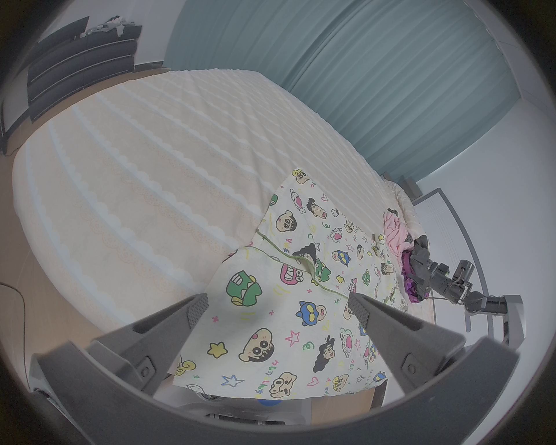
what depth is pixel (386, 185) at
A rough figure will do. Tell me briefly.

The range from the camera to pixel (386, 185) is 116 cm.

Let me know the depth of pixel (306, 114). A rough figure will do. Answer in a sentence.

Relative to the camera, pixel (306, 114) sits at a depth of 79 cm.

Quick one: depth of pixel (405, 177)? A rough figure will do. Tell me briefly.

The photo places pixel (405, 177) at a depth of 142 cm.

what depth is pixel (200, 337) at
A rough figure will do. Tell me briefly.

The camera sees pixel (200, 337) at a depth of 13 cm.

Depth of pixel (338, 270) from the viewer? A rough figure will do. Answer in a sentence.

From the look of it, pixel (338, 270) is 30 cm from the camera.

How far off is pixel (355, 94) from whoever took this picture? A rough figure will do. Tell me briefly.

The range from the camera to pixel (355, 94) is 96 cm.

